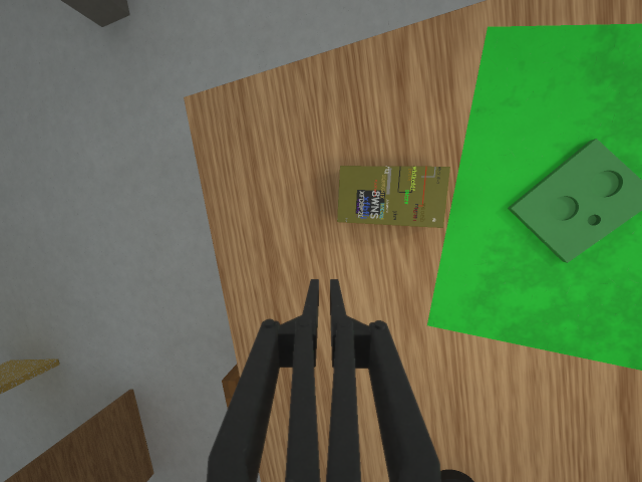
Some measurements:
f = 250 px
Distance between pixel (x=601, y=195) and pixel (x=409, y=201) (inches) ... 11.3 inches
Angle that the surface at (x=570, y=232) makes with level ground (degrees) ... 0°
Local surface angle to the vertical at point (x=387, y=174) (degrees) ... 90°
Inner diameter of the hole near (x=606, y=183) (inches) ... 1.5 inches
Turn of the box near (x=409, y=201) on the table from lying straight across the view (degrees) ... 2°
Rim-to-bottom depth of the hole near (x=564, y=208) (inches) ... 0.3 inches
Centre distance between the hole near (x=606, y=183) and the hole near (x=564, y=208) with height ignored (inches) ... 2.4 inches
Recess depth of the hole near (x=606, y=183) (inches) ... 0.3 inches
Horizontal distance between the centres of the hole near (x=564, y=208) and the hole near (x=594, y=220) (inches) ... 1.7 inches
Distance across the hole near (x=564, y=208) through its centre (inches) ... 1.5 inches
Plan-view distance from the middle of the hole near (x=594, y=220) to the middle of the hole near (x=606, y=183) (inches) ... 2.1 inches
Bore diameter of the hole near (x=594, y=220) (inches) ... 0.7 inches
